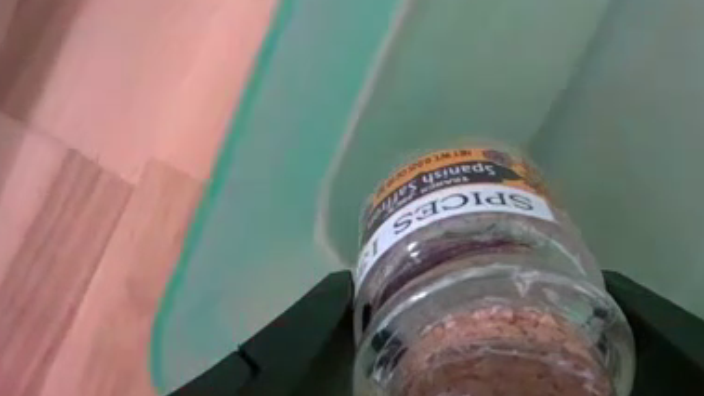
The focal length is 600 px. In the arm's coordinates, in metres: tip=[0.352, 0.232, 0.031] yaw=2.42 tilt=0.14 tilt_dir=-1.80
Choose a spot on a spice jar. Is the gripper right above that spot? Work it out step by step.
Spice jar: pixel (478, 298)
Spot straight below the gripper: (478, 297)
Error right in the image: about -0.001 m
Error up in the image: about 0.014 m
Image right, in the arm's axes = (cos(yaw), sin(yaw)) = (cos(2.42), sin(2.42)) = (-0.751, 0.661)
Image up, in the arm's axes = (-sin(yaw), cos(yaw)) = (-0.661, -0.751)
Move = error right * image right + error up * image up = -0.001 * (-0.751, 0.661) + 0.014 * (-0.661, -0.751) = (-0.009, -0.011) m
Target = tip + move = (0.352, 0.232) + (-0.009, -0.011) = (0.343, 0.221) m
Length of the move = sqrt((-0.009)^2 + (-0.011)^2) = 0.014 m
Lined up (within 0.02 m)? 0.014 < 0.02, so yes
